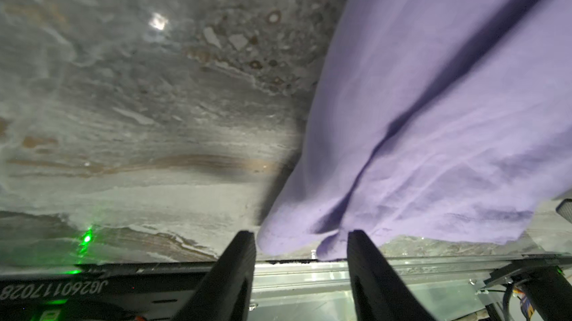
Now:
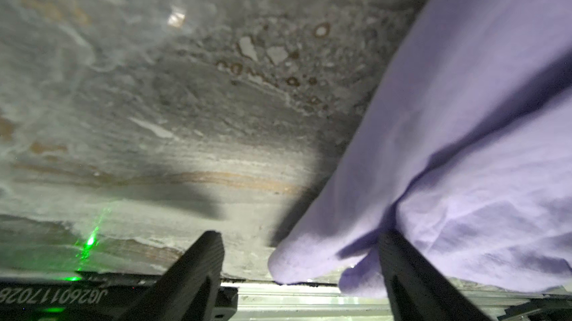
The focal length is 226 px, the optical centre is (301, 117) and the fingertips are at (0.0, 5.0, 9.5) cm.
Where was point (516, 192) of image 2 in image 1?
[469, 153]
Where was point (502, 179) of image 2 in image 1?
[454, 142]
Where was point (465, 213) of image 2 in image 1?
[430, 179]
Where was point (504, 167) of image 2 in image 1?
[453, 130]
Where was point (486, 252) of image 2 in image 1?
[452, 212]
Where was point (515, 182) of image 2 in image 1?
[465, 144]
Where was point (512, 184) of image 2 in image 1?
[463, 146]
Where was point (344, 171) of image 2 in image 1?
[308, 142]
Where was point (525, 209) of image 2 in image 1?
[481, 169]
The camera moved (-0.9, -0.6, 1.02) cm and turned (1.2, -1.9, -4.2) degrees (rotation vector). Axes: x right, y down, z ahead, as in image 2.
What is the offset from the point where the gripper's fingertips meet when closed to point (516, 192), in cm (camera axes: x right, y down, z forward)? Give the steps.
Same point in image 1: (469, 153)
Lens distortion: small
With the camera's turn undone = (469, 153) rotated by (-1.2, 1.9, 4.2) degrees = (478, 172)
Parallax in x = 478 − 516 = -38 px
Pixels from centre = 478 − 301 = 177 px
Depth = (focal length × move right − pixels from centre × move ahead) ÷ parallax = (226 × (-0.9) − 177 × 1.02) ÷ (-38) = (-203.4 − 180.54) ÷ (-38) = -383.94 ÷ (-38) = 10.1 cm
Right of the camera ≈ 9.6 cm
Down from the camera ≈ 3.1 cm
From the fingertips = (right, down, depth) − fingertips = (9.6, 3.1, 10.1) − (0.0, 5.0, 9.5) = (9.6, -1.9, 0.6) cm
Between the fingers? no
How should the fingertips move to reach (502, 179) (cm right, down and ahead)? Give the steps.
Same point in image 1: (454, 142)
Lens distortion: small
With the camera's turn undone = (454, 142) rotated by (-1.2, 1.9, 4.2) degrees = (463, 159)
Parallax in x = 463 − 502 = -39 px
Pixels from centre = 463 − 301 = 162 px
Depth = (focal length × move right − pixels from centre × move ahead) ÷ parallax = (226 × (-0.9) − 162 × 1.02) ÷ (-39) = (-203.4 − 165.24) ÷ (-39) = -368.64 ÷ (-39) = 9.5 cm
Right of the camera ≈ 8.5 cm
Down from the camera ≈ 2.4 cm
From the fingertips = (right, down, depth) − fingertips = (8.5, 2.4, 9.5) − (0.0, 5.0, 9.5) = (8.5, -2.6, 0.0) cm
Between the fingers? no
